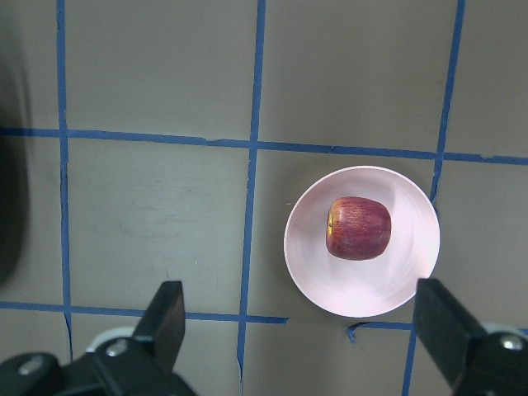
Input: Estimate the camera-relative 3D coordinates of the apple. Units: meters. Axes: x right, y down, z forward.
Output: (0.097, 0.031, 0.426)
